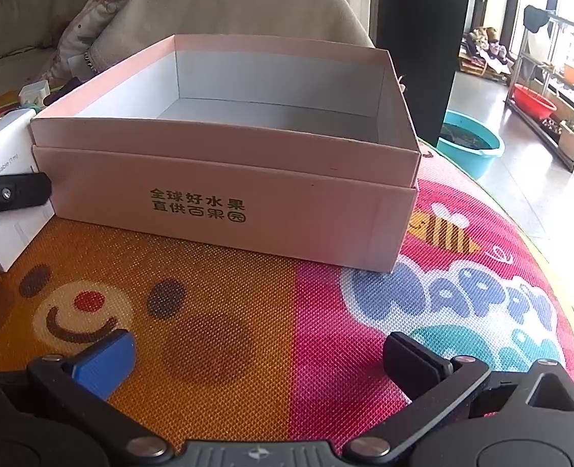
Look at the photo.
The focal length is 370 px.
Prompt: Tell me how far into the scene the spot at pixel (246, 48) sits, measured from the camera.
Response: Approximately 12.0 in.

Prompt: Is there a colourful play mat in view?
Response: Yep.

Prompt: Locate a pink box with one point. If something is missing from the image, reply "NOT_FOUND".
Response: (233, 187)

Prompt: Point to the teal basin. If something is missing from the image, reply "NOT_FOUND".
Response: (472, 139)

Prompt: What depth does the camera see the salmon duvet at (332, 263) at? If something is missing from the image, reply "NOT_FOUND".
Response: NOT_FOUND

